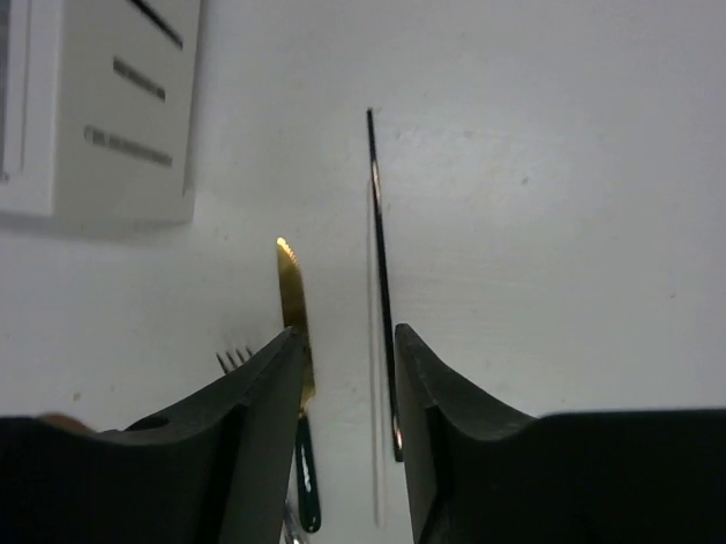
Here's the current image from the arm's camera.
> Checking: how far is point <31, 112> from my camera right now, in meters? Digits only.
0.154
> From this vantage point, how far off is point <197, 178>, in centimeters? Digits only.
28.5
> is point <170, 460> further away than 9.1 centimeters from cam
nope
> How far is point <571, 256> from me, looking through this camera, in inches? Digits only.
11.5
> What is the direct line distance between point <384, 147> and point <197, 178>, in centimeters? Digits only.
11.8
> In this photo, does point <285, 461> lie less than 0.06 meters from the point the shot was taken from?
nope
